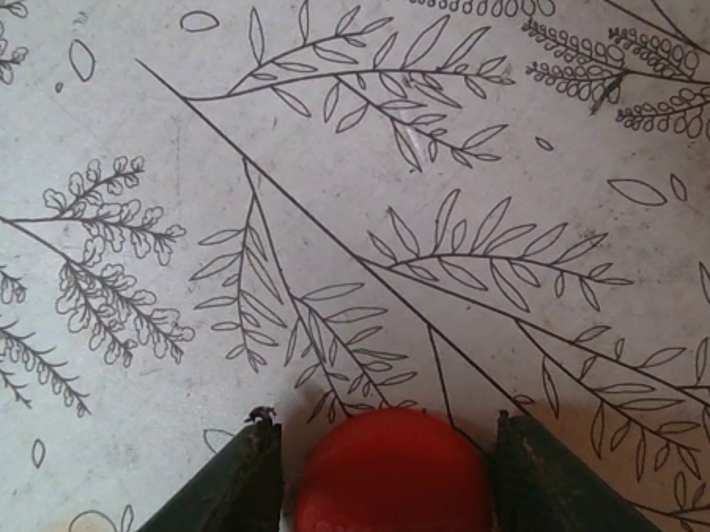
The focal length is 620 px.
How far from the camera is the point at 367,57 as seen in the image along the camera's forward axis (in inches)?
3.82

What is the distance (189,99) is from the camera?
10.0 cm

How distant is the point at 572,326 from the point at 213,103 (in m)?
0.07

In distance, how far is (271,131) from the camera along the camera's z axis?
9.9cm

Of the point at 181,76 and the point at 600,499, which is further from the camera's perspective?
the point at 181,76

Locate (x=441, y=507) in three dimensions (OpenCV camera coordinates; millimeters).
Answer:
(12, 35, 88)

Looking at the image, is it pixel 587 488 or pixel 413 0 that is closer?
pixel 587 488

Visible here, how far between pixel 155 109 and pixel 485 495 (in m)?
0.08

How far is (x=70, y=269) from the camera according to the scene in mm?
103

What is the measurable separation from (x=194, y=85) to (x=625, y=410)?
0.283 feet

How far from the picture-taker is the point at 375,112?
0.10m

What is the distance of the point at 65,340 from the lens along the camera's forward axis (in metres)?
0.10

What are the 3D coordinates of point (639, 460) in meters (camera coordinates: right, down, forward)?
(0.045, 0.030, 0.095)

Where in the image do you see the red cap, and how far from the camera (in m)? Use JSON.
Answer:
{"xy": [394, 510], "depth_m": 0.088}

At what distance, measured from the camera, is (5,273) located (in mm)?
105

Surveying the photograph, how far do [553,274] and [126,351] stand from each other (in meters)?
0.07

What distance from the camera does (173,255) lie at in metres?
0.10
